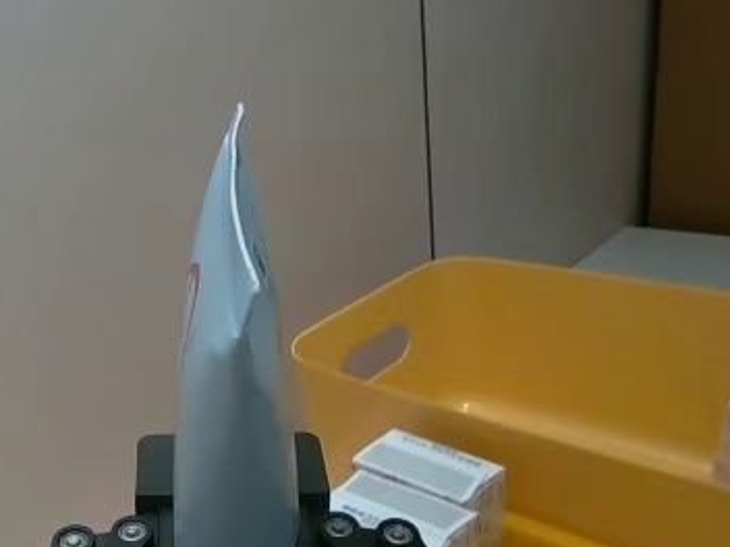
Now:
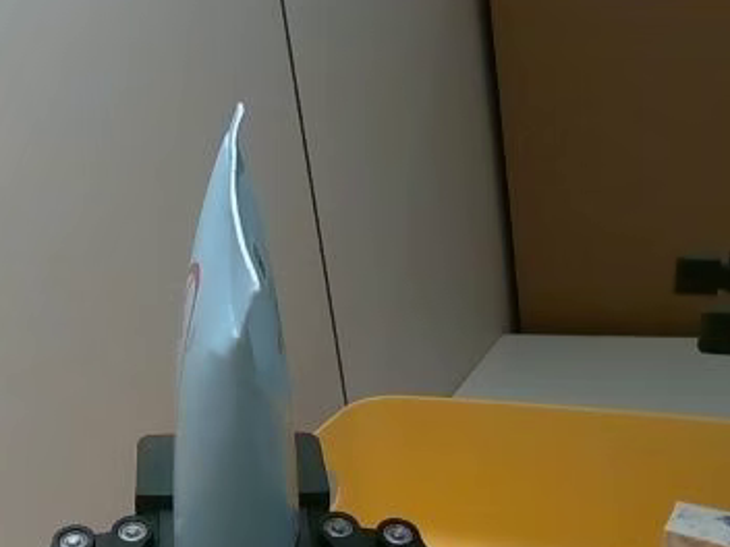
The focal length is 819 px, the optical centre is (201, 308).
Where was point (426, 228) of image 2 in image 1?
[550, 97]
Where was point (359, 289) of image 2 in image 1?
[464, 150]
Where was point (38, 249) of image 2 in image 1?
[120, 59]
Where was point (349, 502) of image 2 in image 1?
[419, 357]
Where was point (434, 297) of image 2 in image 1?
[550, 172]
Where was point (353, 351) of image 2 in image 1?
[448, 213]
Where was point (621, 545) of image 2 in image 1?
[695, 430]
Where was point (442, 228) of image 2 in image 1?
[570, 100]
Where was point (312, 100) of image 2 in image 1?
out of view
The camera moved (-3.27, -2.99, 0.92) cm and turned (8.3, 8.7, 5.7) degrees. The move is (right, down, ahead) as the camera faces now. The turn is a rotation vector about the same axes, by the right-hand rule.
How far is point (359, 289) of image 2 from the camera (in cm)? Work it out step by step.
In image 1: (464, 150)
Lens distortion: small
Without the rotation = (464, 150) rotated by (-8.3, -8.7, -5.7) degrees = (319, 256)
Shift in x = 319 − 359 = -40 px
Pixels from centre = 319 − 201 = 118 px
Depth = (focal length × move right − pixels from centre × move ahead) ÷ shift = (819 × (-3.27) − 118 × 0.92) ÷ (-40) = (-2678.13 − 108.56) ÷ (-40) = -2786.69 ÷ (-40) = 69.7 cm
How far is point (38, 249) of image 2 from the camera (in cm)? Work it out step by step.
In image 1: (120, 59)
Lens distortion: small
Without the rotation = (120, 59) rotated by (-8.3, -8.7, -5.7) degrees = (-22, 194)
Shift in x = -22 − 38 = -60 px
Pixels from centre = -22 − 201 = -223 px
Depth = (focal length × move right − pixels from centre × move ahead) ÷ shift = (819 × (-3.27) − (-223) × 0.92) ÷ (-60) = (-2678.13 − (-205.16)) ÷ (-60) = -2472.97 ÷ (-60) = 41.2 cm
